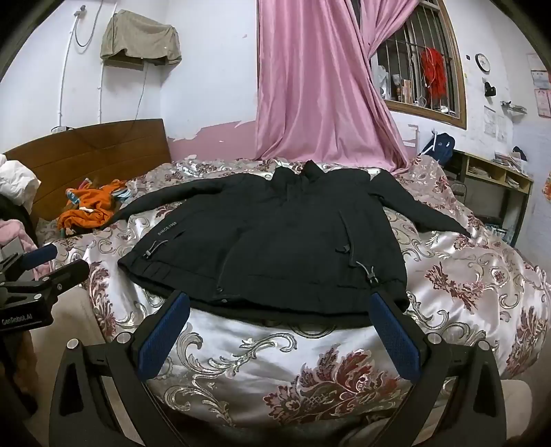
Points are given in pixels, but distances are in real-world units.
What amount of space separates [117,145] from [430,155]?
211.5 cm

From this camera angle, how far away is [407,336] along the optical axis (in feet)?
0.214

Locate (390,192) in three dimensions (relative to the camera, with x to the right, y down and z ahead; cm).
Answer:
(34.0, -12.1, 55.8)

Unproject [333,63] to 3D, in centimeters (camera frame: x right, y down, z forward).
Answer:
(37.9, -111.0, 102.9)

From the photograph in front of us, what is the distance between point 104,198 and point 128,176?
1.974ft

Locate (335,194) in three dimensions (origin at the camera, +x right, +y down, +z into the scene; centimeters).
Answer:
(16.3, -10.6, 56.3)

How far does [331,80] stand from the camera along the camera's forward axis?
1.130m

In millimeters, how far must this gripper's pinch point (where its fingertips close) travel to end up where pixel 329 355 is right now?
178

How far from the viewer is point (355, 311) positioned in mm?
237

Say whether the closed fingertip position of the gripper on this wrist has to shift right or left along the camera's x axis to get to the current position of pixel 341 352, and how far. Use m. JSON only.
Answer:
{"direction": "right", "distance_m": 0.083}

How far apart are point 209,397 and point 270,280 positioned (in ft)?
0.669

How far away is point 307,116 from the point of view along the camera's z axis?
129.5 centimetres

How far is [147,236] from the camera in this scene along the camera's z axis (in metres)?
0.398

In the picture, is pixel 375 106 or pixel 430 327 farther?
pixel 375 106

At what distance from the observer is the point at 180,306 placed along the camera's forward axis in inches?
3.65

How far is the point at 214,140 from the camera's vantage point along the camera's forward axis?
5.127 ft

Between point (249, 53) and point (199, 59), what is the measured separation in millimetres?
442

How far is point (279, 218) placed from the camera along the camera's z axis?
0.455 metres

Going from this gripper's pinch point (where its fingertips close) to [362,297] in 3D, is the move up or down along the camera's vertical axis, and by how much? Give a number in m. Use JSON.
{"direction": "down", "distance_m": 0.047}

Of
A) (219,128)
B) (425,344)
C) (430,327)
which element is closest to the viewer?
(425,344)

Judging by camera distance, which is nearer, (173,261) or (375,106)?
(173,261)

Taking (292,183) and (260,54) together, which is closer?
(292,183)

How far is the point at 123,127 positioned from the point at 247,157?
3.236 ft

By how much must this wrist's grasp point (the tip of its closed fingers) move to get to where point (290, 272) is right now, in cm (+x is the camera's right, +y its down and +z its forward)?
(1.9, 1.8, 15.9)

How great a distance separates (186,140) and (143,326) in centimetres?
187.7

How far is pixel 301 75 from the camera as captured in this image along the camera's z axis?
1126 millimetres

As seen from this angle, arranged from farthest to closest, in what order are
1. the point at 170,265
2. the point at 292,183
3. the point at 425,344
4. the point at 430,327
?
the point at 292,183
the point at 170,265
the point at 430,327
the point at 425,344
